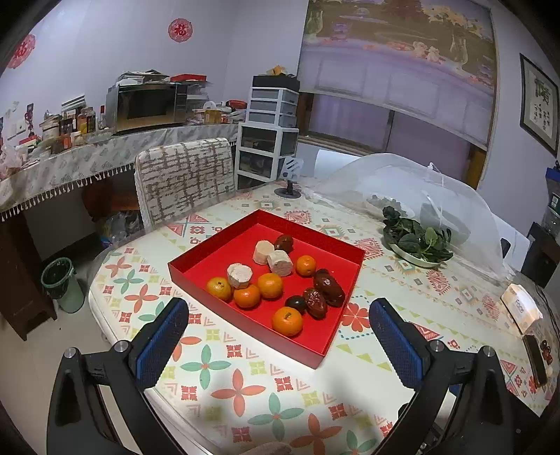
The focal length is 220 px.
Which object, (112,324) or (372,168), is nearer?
(112,324)

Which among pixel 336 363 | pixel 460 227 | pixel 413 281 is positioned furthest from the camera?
pixel 460 227

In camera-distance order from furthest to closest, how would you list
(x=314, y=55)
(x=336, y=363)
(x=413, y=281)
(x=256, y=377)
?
(x=314, y=55)
(x=413, y=281)
(x=336, y=363)
(x=256, y=377)

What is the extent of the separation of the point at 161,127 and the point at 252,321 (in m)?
1.35

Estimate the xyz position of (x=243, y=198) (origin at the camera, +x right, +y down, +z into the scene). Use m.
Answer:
(-0.096, -0.101, 0.572)

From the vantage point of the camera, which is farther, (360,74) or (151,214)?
(360,74)

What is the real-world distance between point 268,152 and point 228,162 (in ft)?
2.60

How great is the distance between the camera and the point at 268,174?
1.59 metres

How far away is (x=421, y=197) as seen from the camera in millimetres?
579

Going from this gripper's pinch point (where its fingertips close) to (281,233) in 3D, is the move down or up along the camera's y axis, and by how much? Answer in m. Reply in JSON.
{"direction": "up", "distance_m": 0.041}

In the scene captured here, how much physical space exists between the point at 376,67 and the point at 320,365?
67.42 inches

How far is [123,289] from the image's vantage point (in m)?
0.25

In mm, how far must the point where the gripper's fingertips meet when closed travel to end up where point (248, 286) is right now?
142

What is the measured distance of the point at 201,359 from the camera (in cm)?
19.9

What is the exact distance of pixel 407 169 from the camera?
578mm

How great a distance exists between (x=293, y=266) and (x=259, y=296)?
107mm

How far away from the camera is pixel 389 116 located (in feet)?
4.26

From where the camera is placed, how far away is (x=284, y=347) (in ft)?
0.70

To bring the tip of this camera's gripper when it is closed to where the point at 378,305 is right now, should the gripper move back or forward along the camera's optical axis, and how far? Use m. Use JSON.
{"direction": "back", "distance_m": 0.034}

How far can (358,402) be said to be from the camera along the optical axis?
0.17 m

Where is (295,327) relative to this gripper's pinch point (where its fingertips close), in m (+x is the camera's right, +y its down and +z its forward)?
(0.018, 0.069, 0.099)

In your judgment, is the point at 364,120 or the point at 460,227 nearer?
the point at 460,227

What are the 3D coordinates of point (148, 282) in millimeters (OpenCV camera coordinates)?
(-195, 70, 275)

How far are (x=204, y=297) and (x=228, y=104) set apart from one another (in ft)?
6.05

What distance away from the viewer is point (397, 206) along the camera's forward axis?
2.063 feet

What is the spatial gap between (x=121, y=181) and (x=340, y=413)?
4.940ft

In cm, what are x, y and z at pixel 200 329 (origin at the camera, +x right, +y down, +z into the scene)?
(-9.5, 11.3, 23.2)
